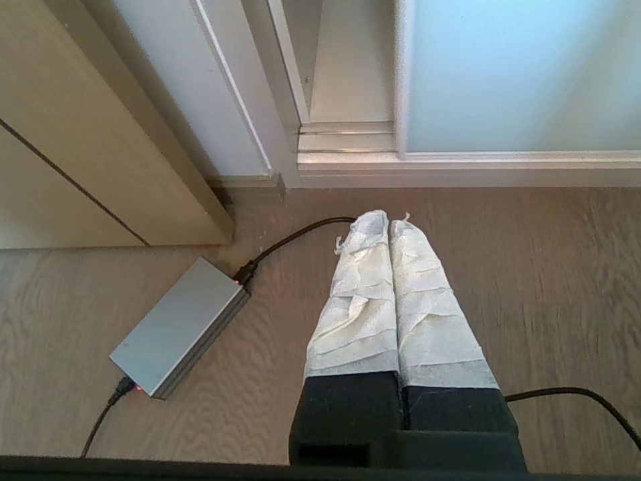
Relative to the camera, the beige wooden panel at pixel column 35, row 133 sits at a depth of 51 centimetres.
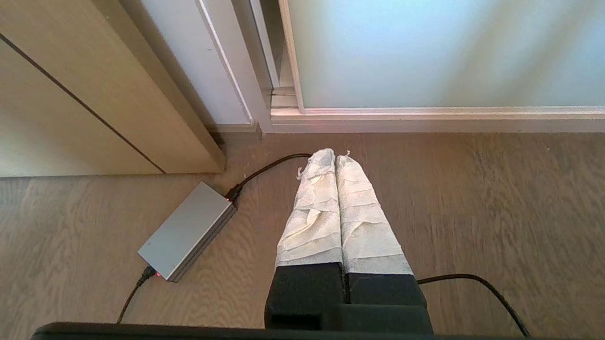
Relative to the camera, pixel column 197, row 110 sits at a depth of 71 centimetres.
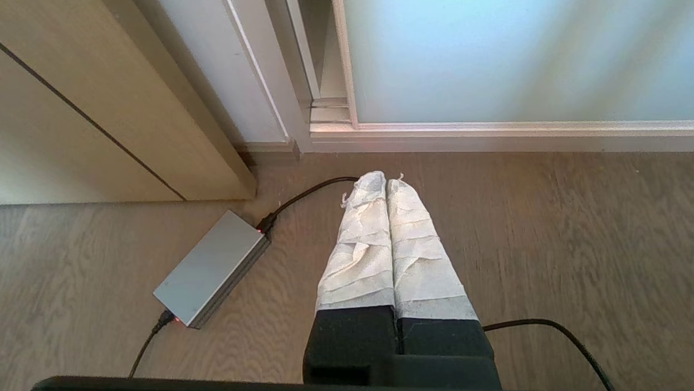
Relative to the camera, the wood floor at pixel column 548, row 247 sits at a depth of 70 centimetres.
